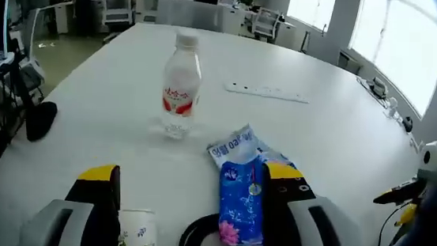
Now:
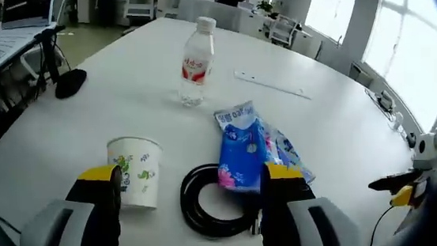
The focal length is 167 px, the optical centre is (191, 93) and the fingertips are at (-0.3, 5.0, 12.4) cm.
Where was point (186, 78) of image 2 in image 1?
[170, 111]
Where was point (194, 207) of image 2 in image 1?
out of view
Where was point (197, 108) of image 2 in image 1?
[186, 141]
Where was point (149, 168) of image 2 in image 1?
[148, 241]
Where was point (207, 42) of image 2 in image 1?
[192, 61]
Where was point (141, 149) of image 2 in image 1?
[137, 222]
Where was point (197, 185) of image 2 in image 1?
[196, 238]
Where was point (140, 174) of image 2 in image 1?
out of view
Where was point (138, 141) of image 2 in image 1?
[132, 213]
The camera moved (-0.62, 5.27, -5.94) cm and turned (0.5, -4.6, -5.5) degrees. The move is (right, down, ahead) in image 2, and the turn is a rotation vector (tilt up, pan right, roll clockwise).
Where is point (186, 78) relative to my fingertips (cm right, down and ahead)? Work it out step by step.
Same point in image 1: (170, 111)
Lens distortion: small
Corrected for the turn = (170, 111) rotated by (-0.5, 4.6, 5.5) degrees = (182, 111)
Parallax in y = 111 - 78 = 33 px
Pixels from centre = 111 - 93 = 18 px
Depth = (focal length * move down - pixels from centre * move ahead) / parallax = (167 * 5.27 - 18 * (-5.94)) / 33 = (880.09 - (-106.92)) / 33 = 987.01 / 33 = 29.9 cm
Right of the camera ~ -0.7 cm
Down from the camera ~ -2.6 cm
Offset = (right, down, depth) - fingertips = (-0.7, -2.6, 29.9) - (-0.3, 5.0, 12.4) = (-0.4, -7.6, 17.5) cm
Between the fingers? no
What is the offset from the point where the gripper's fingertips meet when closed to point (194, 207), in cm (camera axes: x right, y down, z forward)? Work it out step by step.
Same point in image 1: out of view, so can't triangulate
Depth by eye ~ 17.1 cm
Right of the camera ~ 0.4 cm
Down from the camera ~ 14.0 cm
Offset = (right, down, depth) - fingertips = (0.4, 14.0, 17.1) - (-0.3, 5.0, 12.4) = (0.7, 9.0, 4.7) cm
Between the fingers? no
